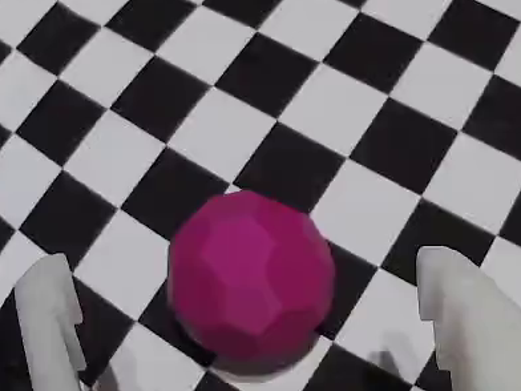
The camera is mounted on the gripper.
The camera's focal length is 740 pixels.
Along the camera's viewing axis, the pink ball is 5.1 inches out.
